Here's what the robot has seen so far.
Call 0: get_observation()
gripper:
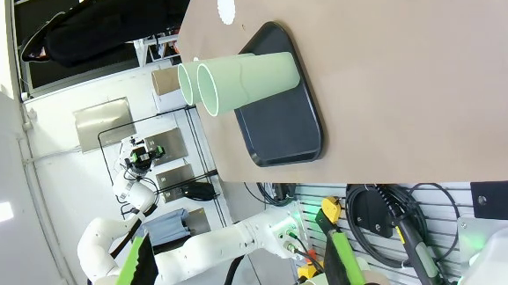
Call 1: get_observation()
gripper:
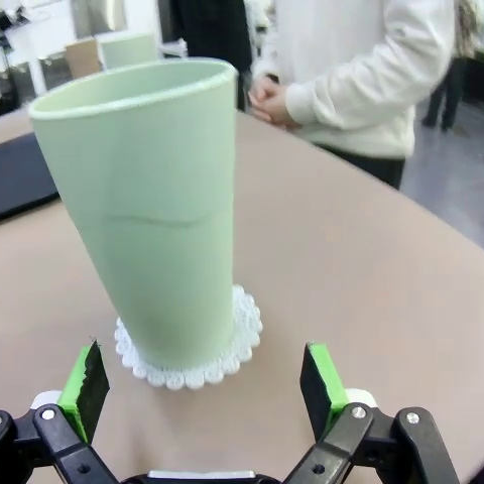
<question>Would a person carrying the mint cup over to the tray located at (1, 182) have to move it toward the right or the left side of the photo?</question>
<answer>left</answer>
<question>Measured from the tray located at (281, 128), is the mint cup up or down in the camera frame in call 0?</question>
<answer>up</answer>
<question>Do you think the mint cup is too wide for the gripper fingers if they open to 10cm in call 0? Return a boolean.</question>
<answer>false</answer>
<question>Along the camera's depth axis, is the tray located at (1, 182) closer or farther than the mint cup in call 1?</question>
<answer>farther</answer>
